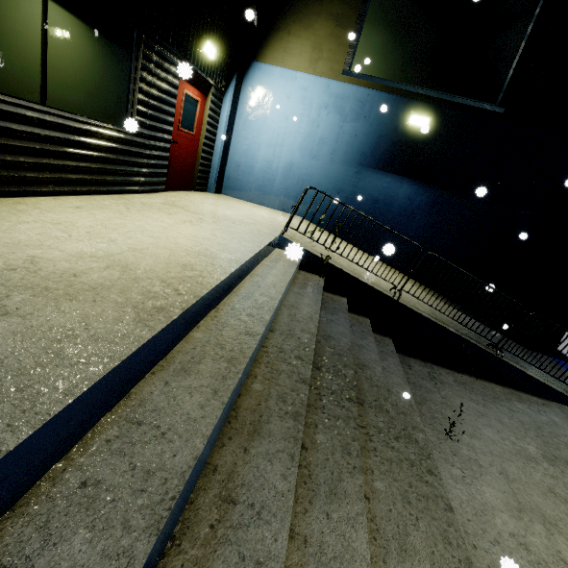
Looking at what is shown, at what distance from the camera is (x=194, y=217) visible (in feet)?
16.2

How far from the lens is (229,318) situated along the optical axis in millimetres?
2695

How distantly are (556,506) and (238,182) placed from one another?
8687mm

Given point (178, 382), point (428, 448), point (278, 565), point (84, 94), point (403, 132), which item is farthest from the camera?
point (403, 132)

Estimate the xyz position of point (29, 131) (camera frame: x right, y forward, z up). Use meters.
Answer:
(-2.85, 3.34, 1.71)

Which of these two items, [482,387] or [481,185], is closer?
[482,387]

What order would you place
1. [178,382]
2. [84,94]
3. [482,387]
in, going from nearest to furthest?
[178,382] < [84,94] < [482,387]

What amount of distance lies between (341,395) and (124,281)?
7.09 ft

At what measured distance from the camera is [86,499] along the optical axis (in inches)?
45.2

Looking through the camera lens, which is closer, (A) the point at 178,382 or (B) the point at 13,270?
(A) the point at 178,382

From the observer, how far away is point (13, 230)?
8.47ft

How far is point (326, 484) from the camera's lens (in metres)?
2.06

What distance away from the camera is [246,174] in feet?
28.6

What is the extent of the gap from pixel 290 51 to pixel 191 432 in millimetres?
9032

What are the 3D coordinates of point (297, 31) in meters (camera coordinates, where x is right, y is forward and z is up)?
(0.33, 7.47, 6.30)

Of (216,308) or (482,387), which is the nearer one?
(216,308)

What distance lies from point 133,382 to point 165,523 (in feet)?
2.38

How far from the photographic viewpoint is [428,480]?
295cm

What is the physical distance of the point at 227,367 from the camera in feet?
6.78

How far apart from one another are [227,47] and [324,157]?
3459mm

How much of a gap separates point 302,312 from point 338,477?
2.00 metres

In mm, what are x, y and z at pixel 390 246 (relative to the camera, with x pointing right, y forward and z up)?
(1514, 4379, 539)

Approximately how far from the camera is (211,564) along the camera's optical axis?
130cm
